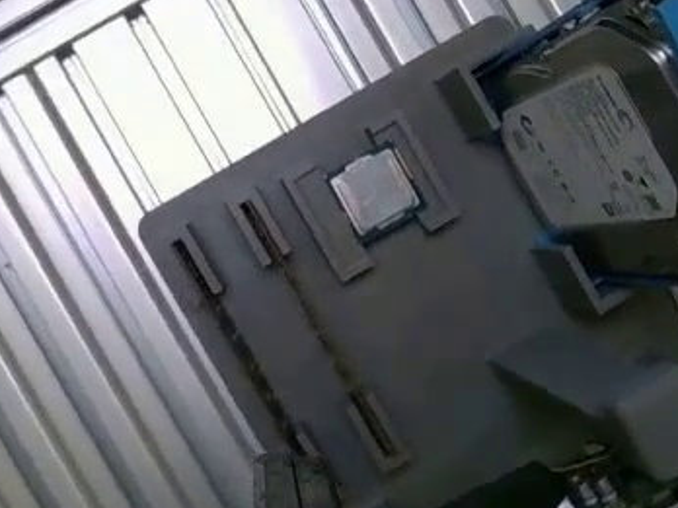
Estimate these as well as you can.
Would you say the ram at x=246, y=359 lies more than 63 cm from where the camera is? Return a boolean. False
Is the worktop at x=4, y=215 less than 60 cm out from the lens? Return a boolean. True
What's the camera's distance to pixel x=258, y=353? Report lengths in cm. Approx. 37.0 cm.
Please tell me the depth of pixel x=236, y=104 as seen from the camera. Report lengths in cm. Approx. 37.2 cm.
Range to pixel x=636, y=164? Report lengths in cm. Approx. 28.2 cm.
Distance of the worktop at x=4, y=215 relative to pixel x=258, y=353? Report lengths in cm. Approx. 14.1 cm.
